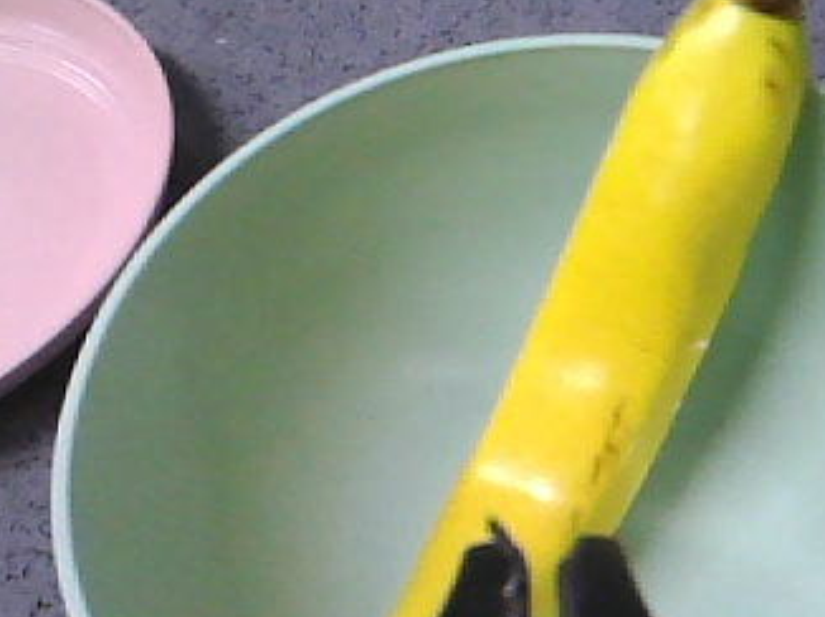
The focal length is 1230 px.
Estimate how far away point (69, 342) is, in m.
0.372
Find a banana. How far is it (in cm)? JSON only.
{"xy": [689, 168], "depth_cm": 26.3}
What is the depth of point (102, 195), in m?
0.397
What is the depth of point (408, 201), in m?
0.308
